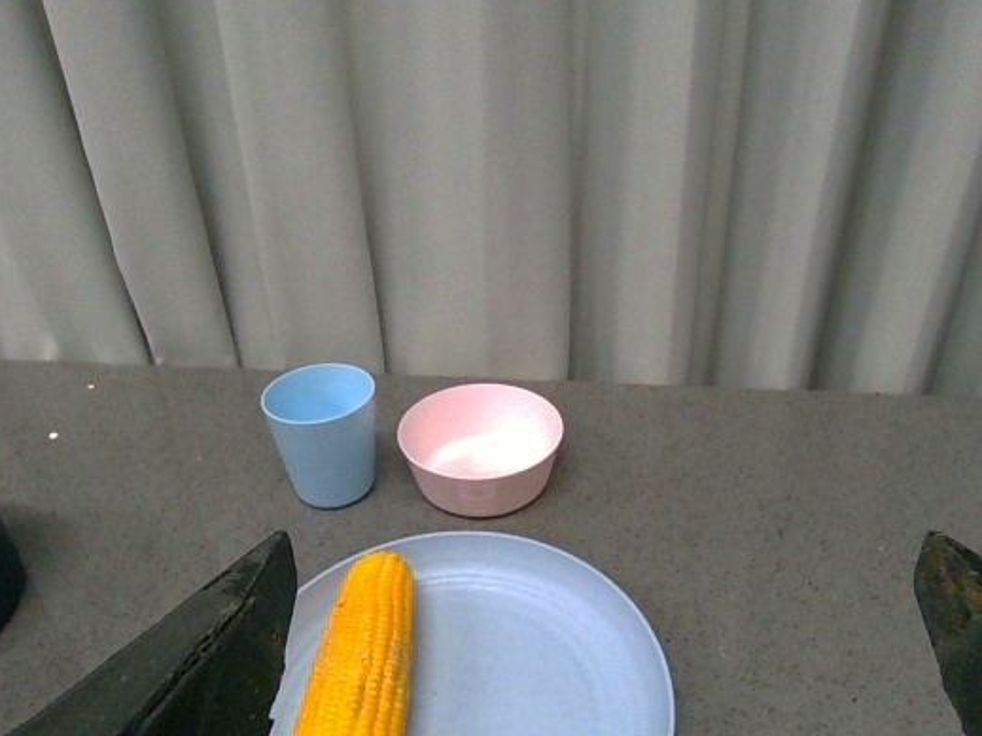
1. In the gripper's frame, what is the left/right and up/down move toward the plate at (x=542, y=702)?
0.2 cm left; 27.2 cm down
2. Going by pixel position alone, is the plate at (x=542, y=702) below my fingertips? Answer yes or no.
yes
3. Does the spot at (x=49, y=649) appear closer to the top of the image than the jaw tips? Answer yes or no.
no
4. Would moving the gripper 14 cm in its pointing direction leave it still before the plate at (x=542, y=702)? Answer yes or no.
yes
